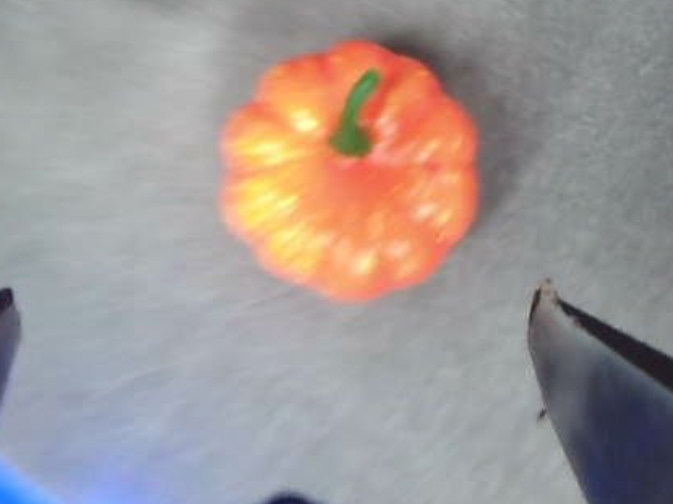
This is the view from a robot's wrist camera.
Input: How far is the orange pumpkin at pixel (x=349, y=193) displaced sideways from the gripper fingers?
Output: Right by 2.2 centimetres.
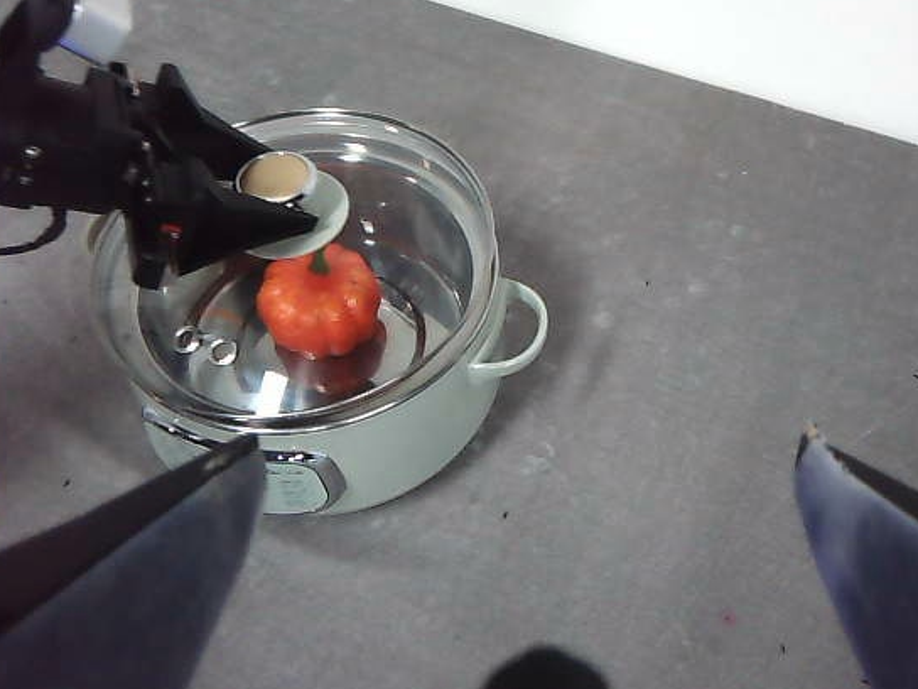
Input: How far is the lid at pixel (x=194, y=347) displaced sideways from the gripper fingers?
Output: Left by 22.3 centimetres.
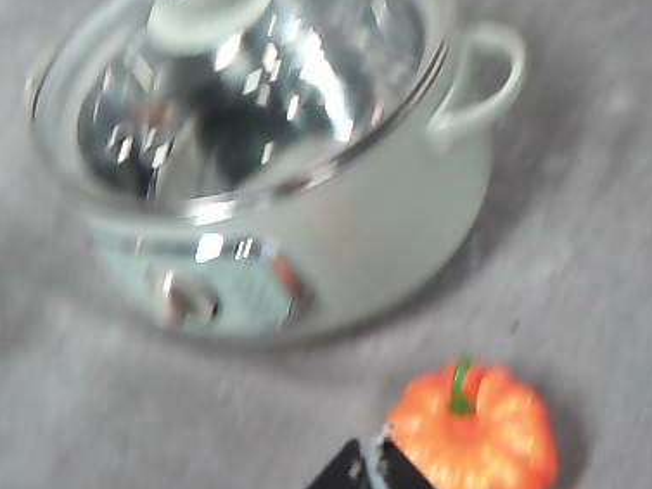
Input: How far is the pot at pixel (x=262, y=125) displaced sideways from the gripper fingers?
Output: Left by 7.4 centimetres.
